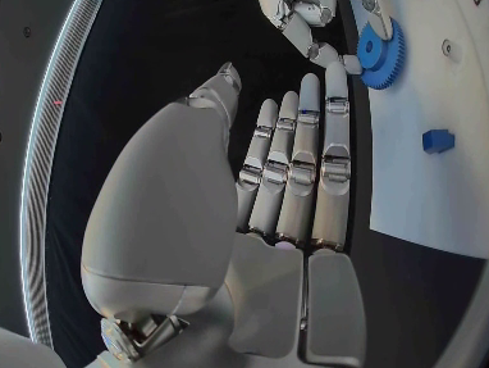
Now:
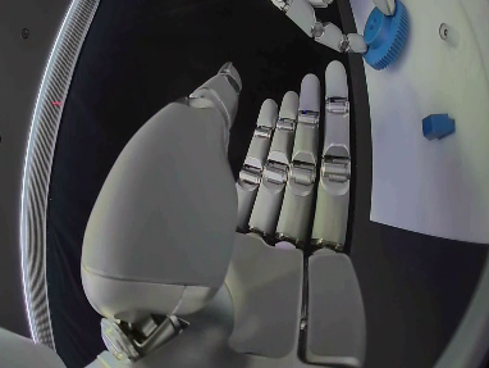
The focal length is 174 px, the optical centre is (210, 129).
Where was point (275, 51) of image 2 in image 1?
[276, 55]
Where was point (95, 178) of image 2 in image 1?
[95, 178]
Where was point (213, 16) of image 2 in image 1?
[214, 18]
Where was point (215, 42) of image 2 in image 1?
[216, 45]
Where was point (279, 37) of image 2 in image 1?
[280, 41]
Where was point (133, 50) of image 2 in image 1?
[135, 51]
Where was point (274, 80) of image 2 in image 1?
[274, 81]
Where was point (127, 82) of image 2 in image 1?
[128, 83]
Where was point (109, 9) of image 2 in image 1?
[111, 10]
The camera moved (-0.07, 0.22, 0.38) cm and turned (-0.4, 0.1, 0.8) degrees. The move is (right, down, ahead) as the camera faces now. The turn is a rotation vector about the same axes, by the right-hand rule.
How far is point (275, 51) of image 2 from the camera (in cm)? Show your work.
Match in image 1: (276, 55)
Lens distortion: too large to triangulate
Estimated depth ~ 62.6 cm
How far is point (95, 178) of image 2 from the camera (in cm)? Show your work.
Match in image 1: (95, 178)
Lens distortion: too large to triangulate
Estimated depth ~ 80.2 cm
